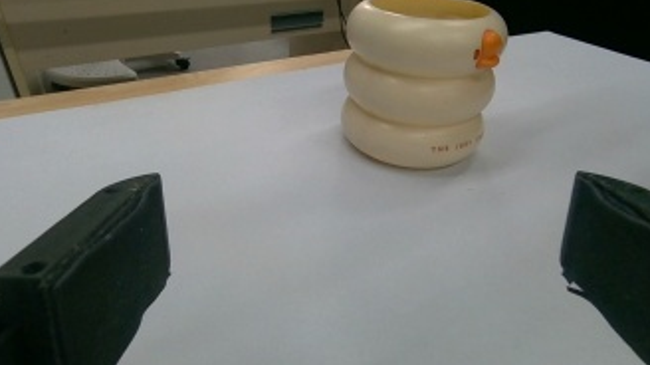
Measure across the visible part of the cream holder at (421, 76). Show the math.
Real size ≈ 9.5 cm
Edges: (345, 77), (493, 84)
Size in pixels = √((493 − 345)² + (84 − 77)²) = 148 px
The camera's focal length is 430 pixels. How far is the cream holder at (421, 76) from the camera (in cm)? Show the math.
Distance from the camera = focal length × real size ÷ size in pixels = 430 × 9.5 ÷ 148 = 27.6 cm
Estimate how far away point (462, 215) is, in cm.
25.3
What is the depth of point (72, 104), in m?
0.401
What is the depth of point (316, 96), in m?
0.394
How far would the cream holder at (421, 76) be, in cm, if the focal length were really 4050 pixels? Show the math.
Distance from the camera = focal length × real size ÷ size in pixels = 4050 × 9.5 ÷ 148 = 260.0 cm
